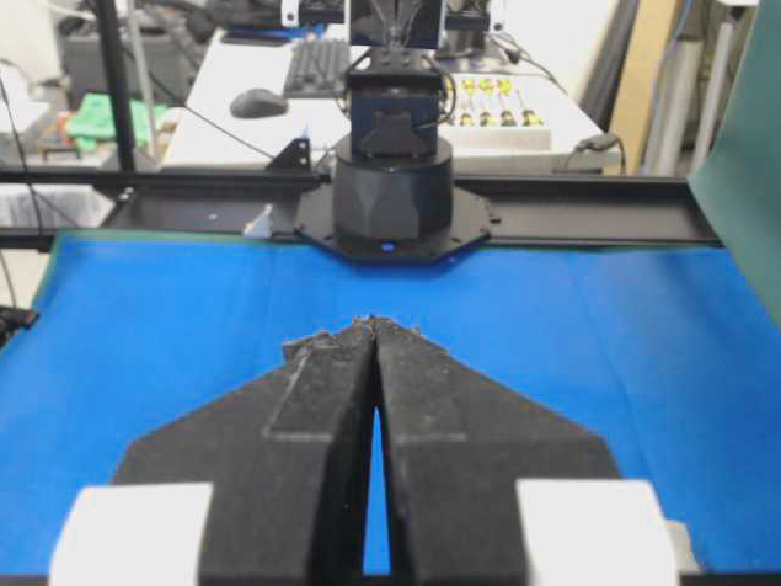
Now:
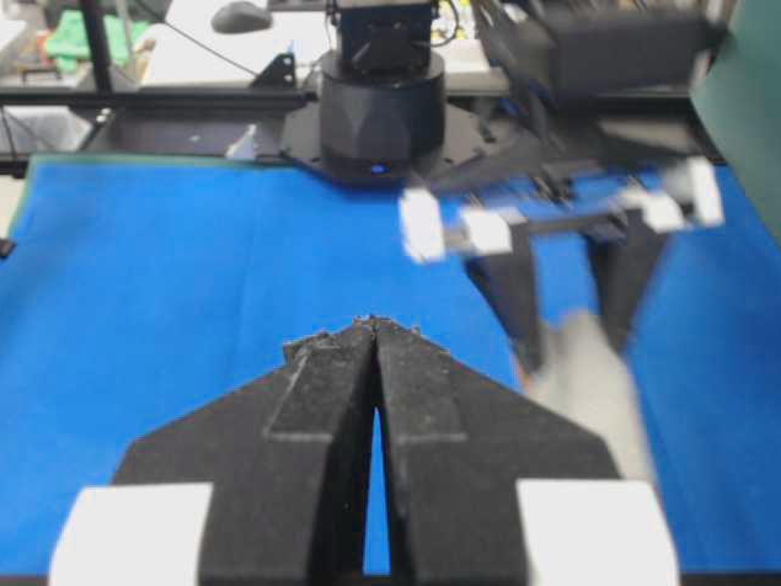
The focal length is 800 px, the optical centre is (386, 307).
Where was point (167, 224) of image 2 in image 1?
[185, 297]
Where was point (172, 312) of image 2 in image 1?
[187, 380]
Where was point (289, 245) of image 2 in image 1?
[302, 318]
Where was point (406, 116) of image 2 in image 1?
[416, 196]
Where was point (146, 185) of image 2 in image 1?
[166, 259]
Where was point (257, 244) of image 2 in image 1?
[271, 316]
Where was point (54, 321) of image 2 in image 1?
[73, 388]
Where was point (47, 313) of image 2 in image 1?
[66, 380]
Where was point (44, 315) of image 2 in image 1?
[63, 382]
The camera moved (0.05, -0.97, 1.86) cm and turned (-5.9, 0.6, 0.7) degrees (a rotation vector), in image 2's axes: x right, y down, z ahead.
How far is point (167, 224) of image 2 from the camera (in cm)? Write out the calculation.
Same point in image 1: (185, 297)
Lens distortion: small
Corrected for the turn = (185, 297) rotated by (5.9, -0.6, -0.7) degrees = (174, 217)
Shift in x = 174 - 167 = 7 px, too small to triangulate
Depth by eye ~ 72.5 cm
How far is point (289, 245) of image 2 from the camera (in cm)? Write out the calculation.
Same point in image 1: (302, 318)
Lens distortion: small
Corrected for the turn = (302, 318) rotated by (5.9, -0.6, -0.7) degrees = (293, 236)
Shift in y = 236 - 245 = -9 px, too small to triangulate
Depth by eye ~ 69.9 cm
